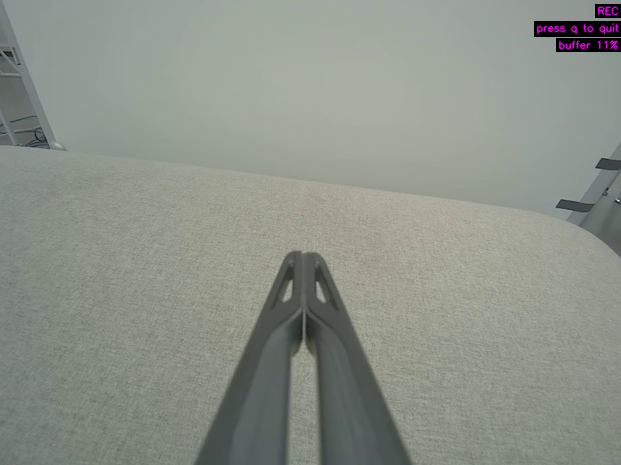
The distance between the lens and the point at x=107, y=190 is 37 cm.
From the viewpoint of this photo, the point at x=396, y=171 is 65 cm away.
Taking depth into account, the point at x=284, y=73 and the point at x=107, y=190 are 36 cm apart.
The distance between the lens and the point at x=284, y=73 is 56 cm.
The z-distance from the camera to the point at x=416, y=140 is 61 cm.
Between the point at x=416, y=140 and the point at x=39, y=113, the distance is 85 cm.
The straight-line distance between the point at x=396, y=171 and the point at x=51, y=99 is 78 cm.
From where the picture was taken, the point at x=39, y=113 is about 69 cm away.
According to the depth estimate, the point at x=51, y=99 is 67 cm from the camera.
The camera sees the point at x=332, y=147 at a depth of 64 cm.
